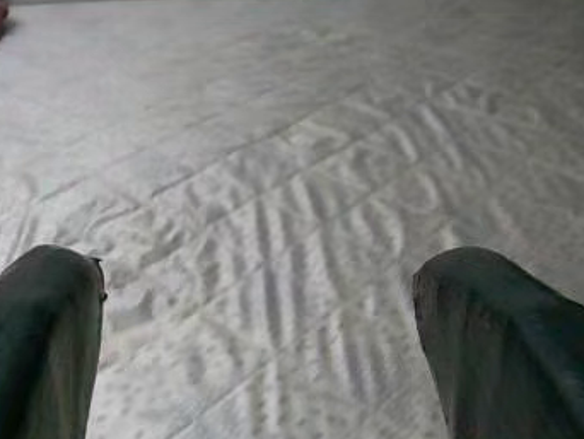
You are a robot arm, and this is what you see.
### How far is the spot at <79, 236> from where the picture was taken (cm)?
75.8

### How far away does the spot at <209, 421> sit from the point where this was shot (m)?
0.561

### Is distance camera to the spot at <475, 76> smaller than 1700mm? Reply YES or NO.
YES

